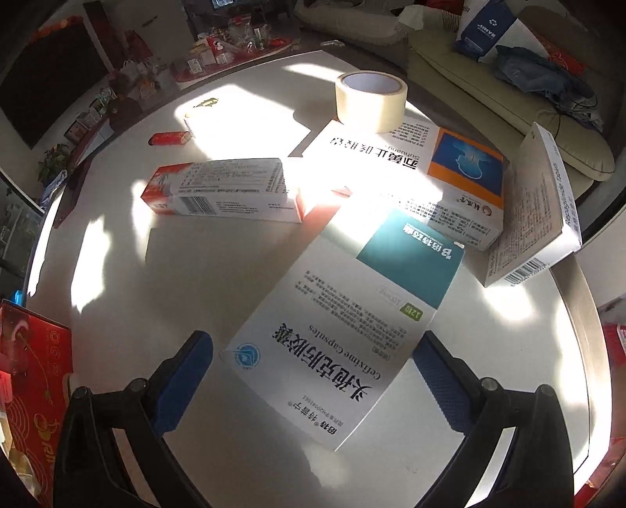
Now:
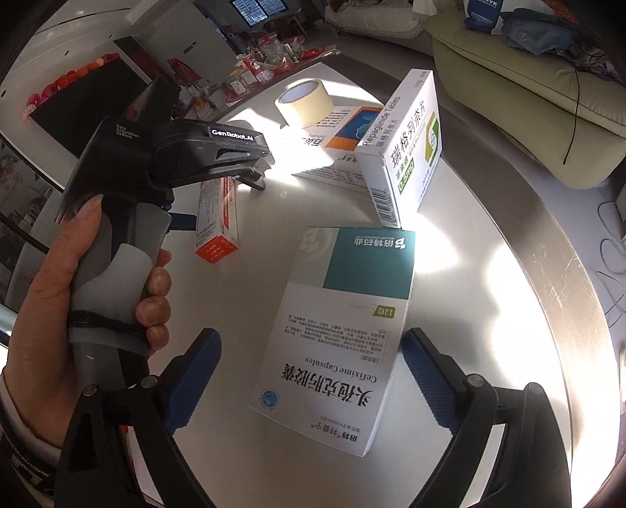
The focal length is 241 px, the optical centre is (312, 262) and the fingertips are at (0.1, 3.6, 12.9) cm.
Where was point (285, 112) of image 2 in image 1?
[355, 103]
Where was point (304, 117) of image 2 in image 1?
[382, 118]
